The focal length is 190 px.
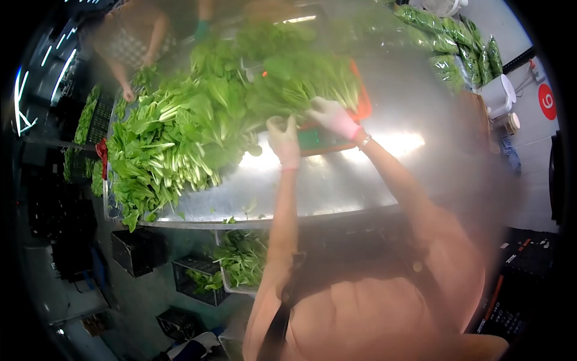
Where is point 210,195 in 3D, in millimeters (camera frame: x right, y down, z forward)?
(-259, 65, 648)

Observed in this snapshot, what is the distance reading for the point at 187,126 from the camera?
560 millimetres

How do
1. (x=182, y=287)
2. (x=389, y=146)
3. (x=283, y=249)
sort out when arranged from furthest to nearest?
(x=182, y=287)
(x=389, y=146)
(x=283, y=249)

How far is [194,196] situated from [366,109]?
673mm

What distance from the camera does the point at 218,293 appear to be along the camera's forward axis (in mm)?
1168

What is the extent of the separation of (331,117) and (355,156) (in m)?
0.26

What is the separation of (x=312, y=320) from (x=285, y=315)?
43 millimetres

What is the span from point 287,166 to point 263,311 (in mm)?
306

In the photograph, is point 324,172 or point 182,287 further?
point 182,287

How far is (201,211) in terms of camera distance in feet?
2.12

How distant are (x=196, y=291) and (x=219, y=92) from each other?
5.013 feet

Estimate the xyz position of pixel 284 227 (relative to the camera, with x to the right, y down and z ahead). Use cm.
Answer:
(0.8, 11.5, 41.3)

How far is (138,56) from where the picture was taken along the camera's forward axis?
0.64 meters

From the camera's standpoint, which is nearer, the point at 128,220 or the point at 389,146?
the point at 389,146

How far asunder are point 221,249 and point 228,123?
2.832ft

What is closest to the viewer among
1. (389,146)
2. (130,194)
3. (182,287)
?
(389,146)

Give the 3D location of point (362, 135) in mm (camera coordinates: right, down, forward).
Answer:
(183, -93, 378)

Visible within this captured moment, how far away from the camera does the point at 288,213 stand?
42.3 centimetres

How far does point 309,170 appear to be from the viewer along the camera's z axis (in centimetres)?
57.9

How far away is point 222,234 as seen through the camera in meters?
1.15

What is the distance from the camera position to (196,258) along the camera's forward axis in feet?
5.06

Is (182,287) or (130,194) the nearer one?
(130,194)

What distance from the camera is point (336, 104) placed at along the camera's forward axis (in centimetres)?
39.4
